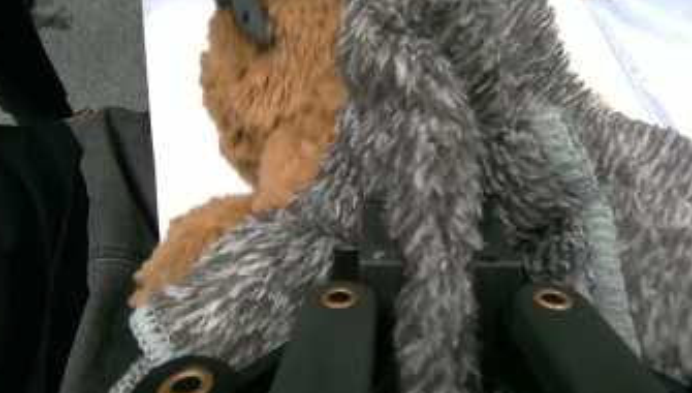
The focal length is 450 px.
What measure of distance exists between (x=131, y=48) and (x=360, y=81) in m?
1.273

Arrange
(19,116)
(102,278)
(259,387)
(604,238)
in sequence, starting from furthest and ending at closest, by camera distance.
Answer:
(19,116), (102,278), (604,238), (259,387)

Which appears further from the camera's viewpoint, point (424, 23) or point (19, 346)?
point (19, 346)

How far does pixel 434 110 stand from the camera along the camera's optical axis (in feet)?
0.267

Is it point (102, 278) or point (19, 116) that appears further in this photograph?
point (19, 116)

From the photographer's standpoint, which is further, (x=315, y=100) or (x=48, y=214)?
(x=48, y=214)

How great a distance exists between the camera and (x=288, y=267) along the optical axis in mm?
95

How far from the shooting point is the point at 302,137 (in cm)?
15.9

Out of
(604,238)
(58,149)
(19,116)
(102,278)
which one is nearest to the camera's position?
(604,238)

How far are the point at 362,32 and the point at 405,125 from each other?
21 millimetres

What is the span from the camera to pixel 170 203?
24.9 cm

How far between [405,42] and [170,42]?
0.847 feet

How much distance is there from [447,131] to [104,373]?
0.999 ft

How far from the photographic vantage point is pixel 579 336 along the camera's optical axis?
2.35 inches

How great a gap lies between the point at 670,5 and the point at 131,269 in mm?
431

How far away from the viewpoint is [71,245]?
322 mm

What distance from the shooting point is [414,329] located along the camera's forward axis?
0.072 m

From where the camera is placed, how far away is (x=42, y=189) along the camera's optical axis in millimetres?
339

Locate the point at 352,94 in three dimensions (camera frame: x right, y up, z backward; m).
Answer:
(0.001, 0.021, -0.094)

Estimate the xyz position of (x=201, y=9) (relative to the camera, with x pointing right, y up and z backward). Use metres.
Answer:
(-0.098, 0.128, -0.311)

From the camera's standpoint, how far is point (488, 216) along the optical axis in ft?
0.295

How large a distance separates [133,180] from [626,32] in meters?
0.389

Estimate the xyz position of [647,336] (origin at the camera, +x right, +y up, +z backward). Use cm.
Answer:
(6.8, -3.1, -9.6)
